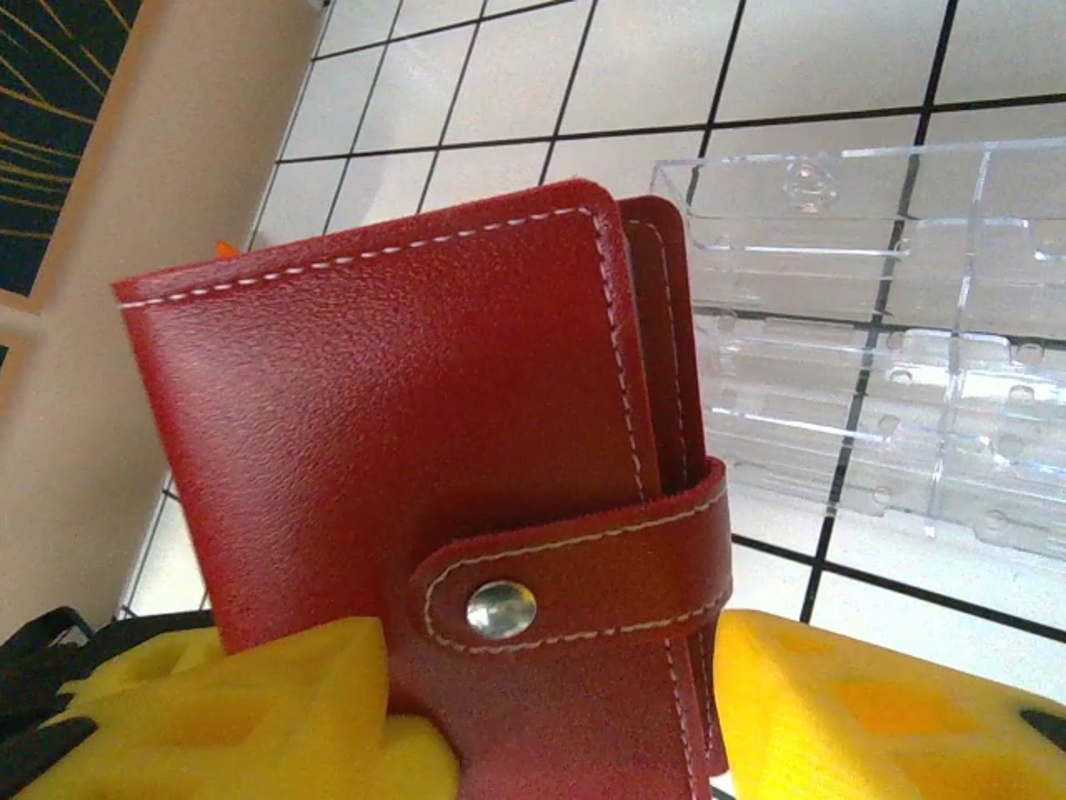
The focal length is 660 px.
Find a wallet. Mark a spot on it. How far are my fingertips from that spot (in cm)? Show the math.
Where the fingertips would meet: pixel (547, 650), depth ≈ 9.3 cm
Wallet: pixel (430, 424), depth ≈ 8.6 cm
Forward = object depth − fingertip depth = 8.6 − 9.3 = -0.7 cm
Right of the fingertips ≈ -1.5 cm
Down from the fingertips ≈ -3.2 cm
Straight-line distance = √(forward² + right² + down²) = √((-0.7)² + (-1.5)² + (-3.2)²) = 3.6 cm
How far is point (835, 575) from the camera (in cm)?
25.7
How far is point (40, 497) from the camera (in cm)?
54.0
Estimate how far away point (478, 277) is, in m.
0.080
